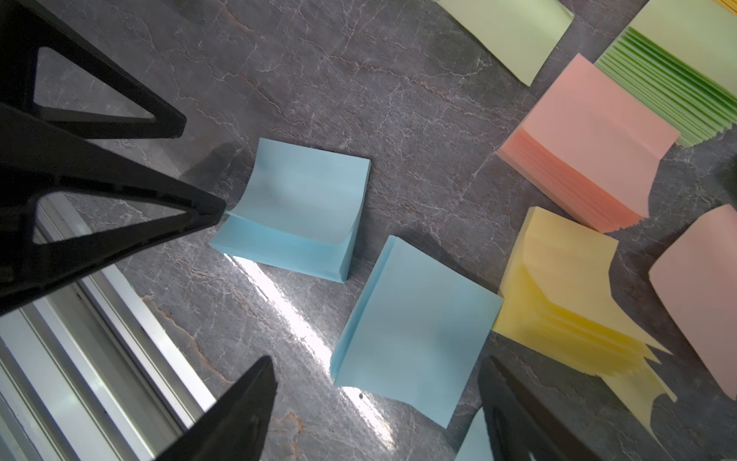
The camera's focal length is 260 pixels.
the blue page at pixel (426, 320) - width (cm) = 8
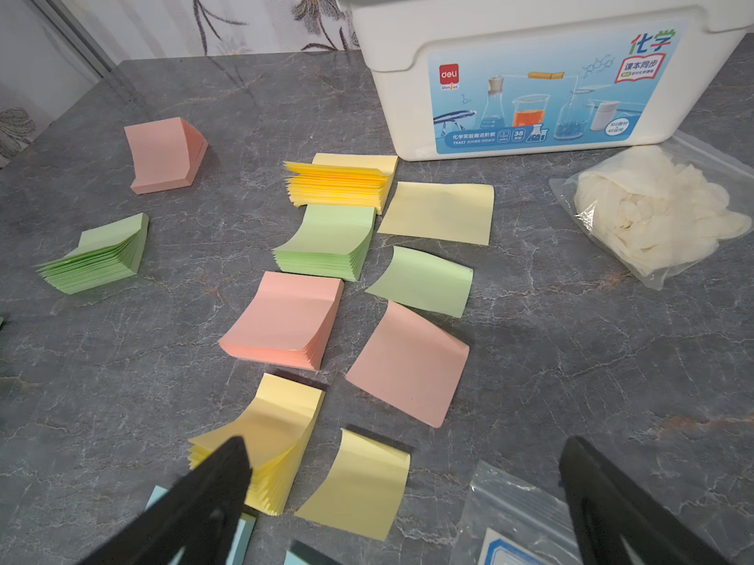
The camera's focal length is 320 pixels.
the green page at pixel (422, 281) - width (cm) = 5
